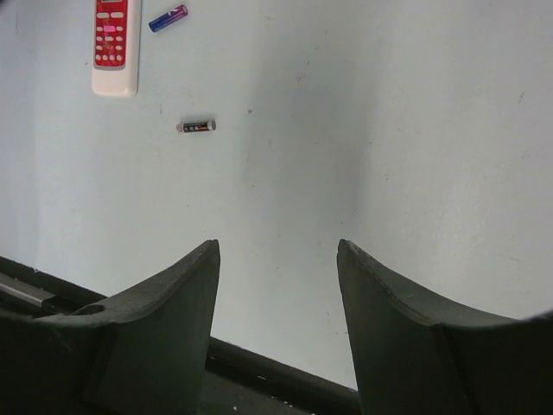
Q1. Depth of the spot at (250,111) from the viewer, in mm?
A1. The spot at (250,111) sits about 331 millimeters away.

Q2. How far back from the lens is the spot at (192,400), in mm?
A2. Somewhere near 105 millimeters.

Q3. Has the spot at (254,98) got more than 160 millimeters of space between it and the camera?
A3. yes

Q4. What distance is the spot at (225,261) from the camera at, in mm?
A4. About 360 millimeters.

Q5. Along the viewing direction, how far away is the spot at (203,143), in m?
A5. 0.352 meters or so.

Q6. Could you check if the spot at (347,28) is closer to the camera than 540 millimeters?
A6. yes

